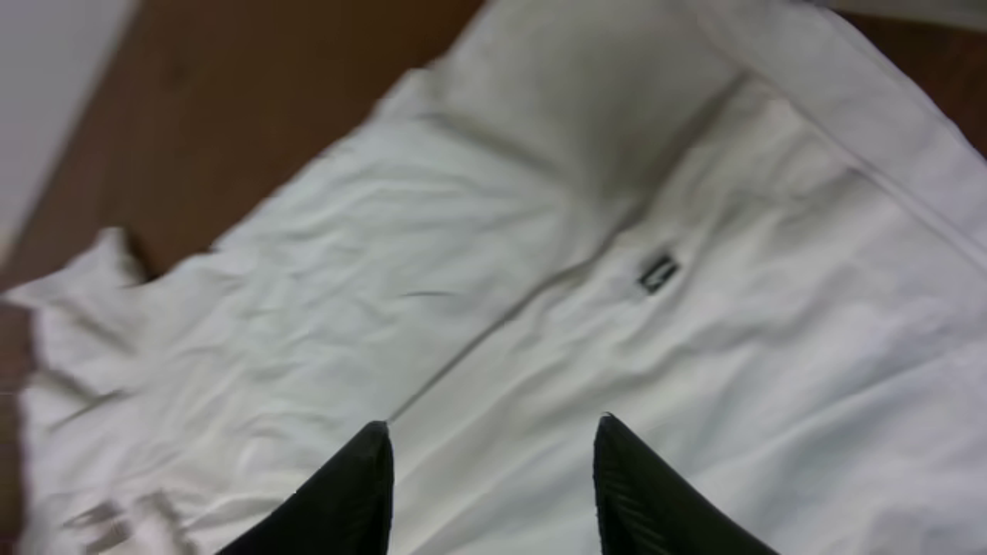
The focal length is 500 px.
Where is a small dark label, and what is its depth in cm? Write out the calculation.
Location: (663, 269)
Edges: (644, 288), (672, 259)
Size in pixels = sqrt((672 - 644)^2 + (288 - 259)^2) = 40 px
Real size ≈ 1.7 cm
Depth = focal length * real size / size in pixels = 500 * 1.7 / 40 = 21.2 cm
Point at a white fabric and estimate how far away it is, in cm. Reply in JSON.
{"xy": [625, 131], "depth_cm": 22.7}
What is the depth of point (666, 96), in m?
0.219
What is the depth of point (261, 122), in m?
0.343
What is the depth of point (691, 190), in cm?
21.2
